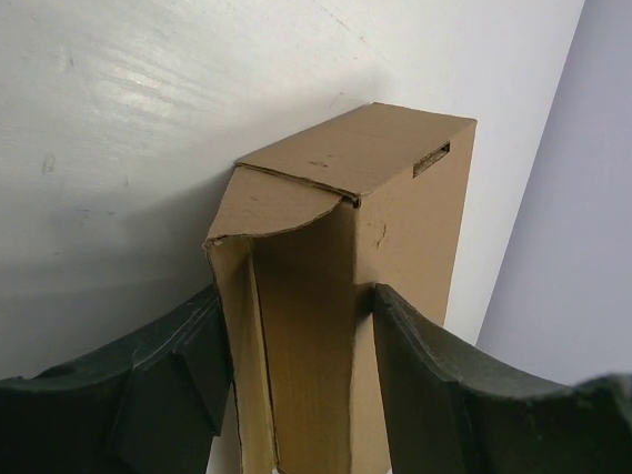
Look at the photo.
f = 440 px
Depth check: is the box seen at x=402, y=192 in front of the surface at x=9, y=177 from the camera's point of view?
No.
In the actual world, the box seen at x=402, y=192 is how far from the surface at x=9, y=177? Measure in inches. Reply in plain English.
Roughly 4.1 inches.
Camera-to-surface at x=368, y=153 range? Measure in inches. Reply in plain English.
Somewhere near 5.7 inches.
Say which is nearer to the lens: the surface at x=401, y=40 or the surface at x=520, y=200. Reply in plain English.
The surface at x=401, y=40 is in front.
